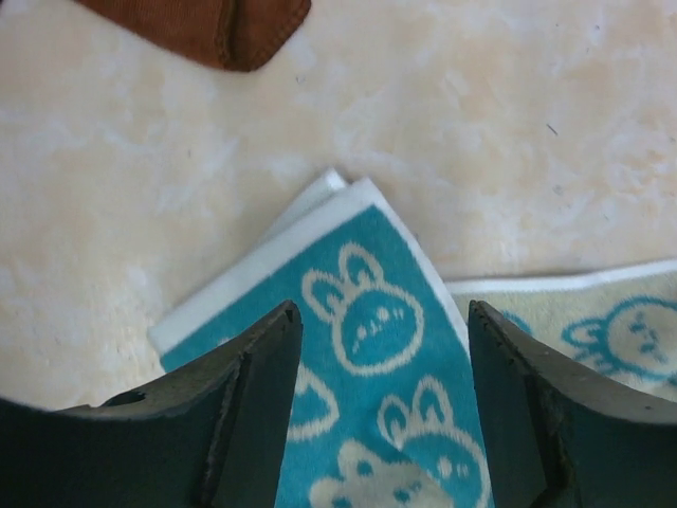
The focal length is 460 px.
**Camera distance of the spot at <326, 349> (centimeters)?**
About 21.0 cm from the camera.

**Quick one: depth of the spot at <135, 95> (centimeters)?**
Around 22.4 cm.

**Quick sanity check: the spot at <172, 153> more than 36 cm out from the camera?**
no

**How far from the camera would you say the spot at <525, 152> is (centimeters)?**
That's 22.5 cm.

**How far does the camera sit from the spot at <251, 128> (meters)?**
About 0.225 m.

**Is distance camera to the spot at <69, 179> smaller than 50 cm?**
yes

